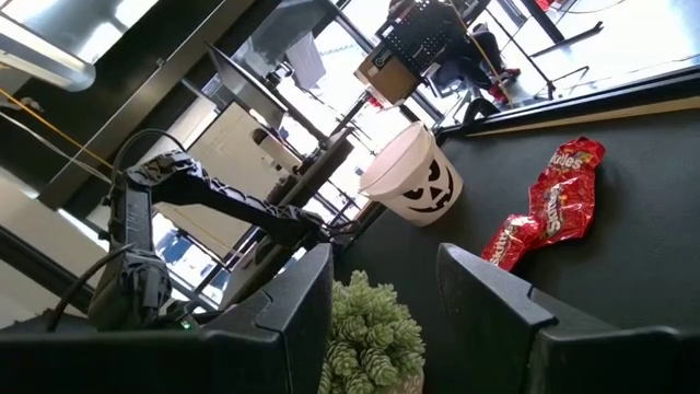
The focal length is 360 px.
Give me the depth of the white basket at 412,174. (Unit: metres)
About 0.515m
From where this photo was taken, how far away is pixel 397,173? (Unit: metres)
About 0.528m
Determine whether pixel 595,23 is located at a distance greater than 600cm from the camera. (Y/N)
N
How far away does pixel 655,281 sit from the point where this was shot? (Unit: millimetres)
About 239mm
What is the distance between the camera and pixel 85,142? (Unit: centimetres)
About 326.2cm
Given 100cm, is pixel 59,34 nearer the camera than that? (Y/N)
N
